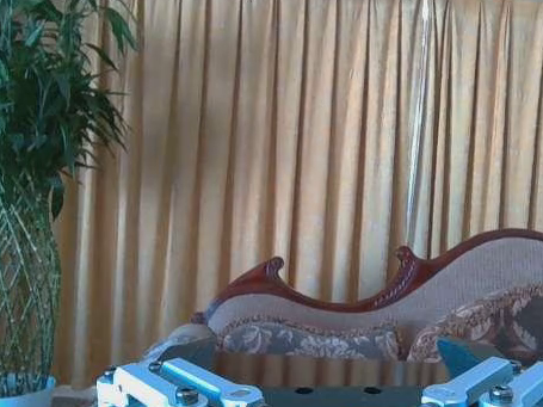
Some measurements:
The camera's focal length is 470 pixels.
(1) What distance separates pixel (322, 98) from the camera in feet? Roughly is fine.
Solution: 9ft
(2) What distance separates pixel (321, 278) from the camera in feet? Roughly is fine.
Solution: 8ft
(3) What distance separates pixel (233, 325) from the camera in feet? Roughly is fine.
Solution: 6ft
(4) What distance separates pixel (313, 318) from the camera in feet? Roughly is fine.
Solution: 6ft
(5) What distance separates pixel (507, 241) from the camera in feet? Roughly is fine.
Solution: 7ft
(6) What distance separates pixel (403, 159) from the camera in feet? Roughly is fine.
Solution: 8ft
